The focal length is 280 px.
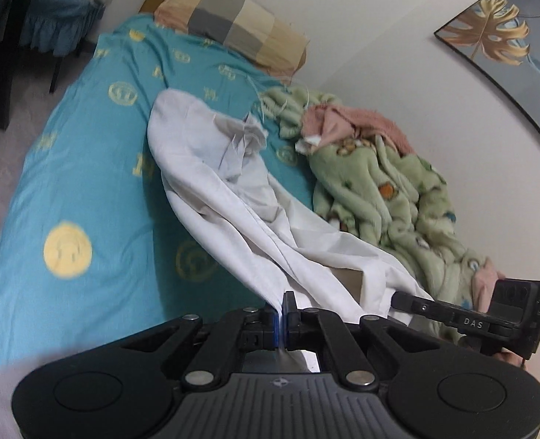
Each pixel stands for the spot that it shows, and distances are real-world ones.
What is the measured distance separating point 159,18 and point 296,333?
118.2cm

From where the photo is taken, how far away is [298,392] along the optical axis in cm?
5.4

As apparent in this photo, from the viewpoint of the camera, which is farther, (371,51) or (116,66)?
(371,51)

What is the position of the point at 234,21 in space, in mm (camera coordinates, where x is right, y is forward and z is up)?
(-157, 924, 824)

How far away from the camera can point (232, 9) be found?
910 mm

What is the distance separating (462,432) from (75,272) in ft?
1.29

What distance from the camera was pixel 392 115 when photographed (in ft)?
3.77

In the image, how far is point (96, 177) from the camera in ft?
1.29

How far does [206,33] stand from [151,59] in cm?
31.5

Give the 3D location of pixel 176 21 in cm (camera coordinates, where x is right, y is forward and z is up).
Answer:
(-36.6, 81.4, 76.4)

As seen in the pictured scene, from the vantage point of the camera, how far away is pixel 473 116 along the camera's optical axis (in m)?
0.83

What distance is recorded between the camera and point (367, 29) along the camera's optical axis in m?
1.21

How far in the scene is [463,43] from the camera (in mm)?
827

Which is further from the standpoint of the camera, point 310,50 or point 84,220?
point 310,50

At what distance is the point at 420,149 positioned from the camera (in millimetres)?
1016

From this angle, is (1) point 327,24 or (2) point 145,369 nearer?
(2) point 145,369

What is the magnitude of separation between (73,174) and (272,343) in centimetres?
44.3
